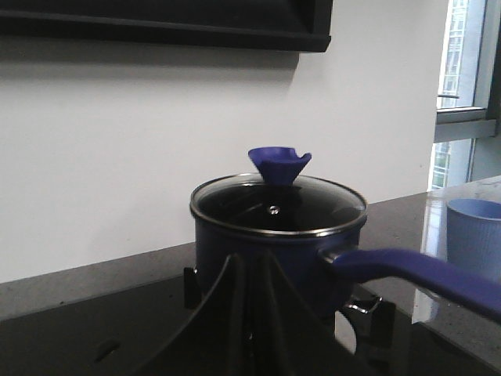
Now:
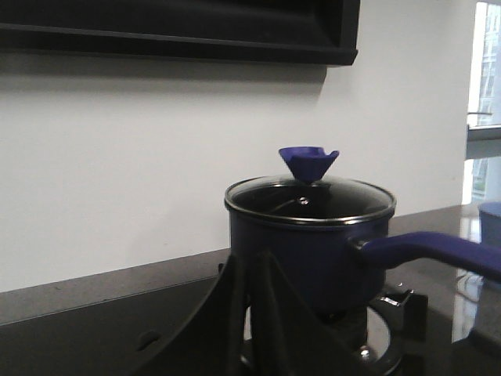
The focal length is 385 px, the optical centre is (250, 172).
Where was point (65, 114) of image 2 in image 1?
[12, 102]
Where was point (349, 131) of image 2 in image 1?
[321, 120]
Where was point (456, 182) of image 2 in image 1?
[423, 169]
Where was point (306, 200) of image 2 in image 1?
[276, 210]
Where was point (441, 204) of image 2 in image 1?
[407, 191]
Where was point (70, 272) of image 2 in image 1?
[25, 271]
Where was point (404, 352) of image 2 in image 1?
[370, 358]
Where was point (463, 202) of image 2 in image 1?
[429, 188]
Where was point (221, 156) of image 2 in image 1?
[187, 146]
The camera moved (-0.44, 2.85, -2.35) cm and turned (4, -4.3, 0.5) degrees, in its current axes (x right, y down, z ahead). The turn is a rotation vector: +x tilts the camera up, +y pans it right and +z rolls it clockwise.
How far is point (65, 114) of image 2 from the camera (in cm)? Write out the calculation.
Match in image 1: (12, 102)
Lens distortion: small
Corrected for the turn = (12, 102) rotated by (-4, 4.3, -0.5) degrees = (52, 134)
Parallax in y = 134 - 114 = 20 px
Pixels from centre = 134 - 172 = -38 px
Depth = (focal length * move down - pixels from centre * move ahead) / parallax = (385 * 2.85 - (-38) * (-2.35)) / 20 = (1097.25 - 89.3) / 20 = 1007.95 / 20 = 50.4 cm
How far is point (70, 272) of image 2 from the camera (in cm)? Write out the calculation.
Match in image 1: (25, 271)
Lens distortion: small
Corrected for the turn = (25, 271) rotated by (-4, 4.3, -0.5) degrees = (59, 297)
Parallax in y = 297 - 272 = 25 px
Pixels from centre = 297 - 172 = 125 px
Depth = (focal length * move down - pixels from centre * move ahead) / parallax = (385 * 2.85 - 125 * (-2.35)) / 25 = (1097.25 - (-293.75)) / 25 = 1391 / 25 = 55.6 cm
